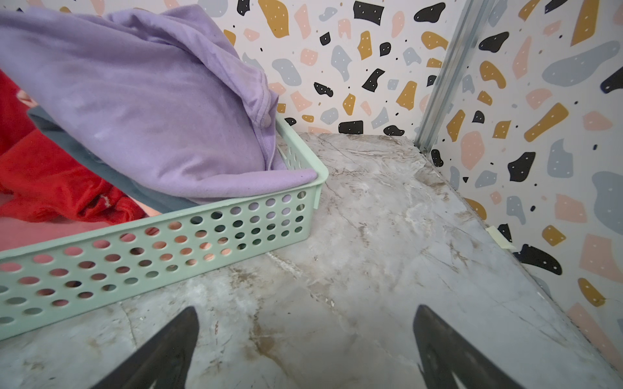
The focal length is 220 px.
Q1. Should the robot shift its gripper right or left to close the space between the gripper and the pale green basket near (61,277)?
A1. left

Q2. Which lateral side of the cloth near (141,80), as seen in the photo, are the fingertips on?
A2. right

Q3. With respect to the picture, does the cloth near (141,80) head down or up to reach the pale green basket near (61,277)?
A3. down

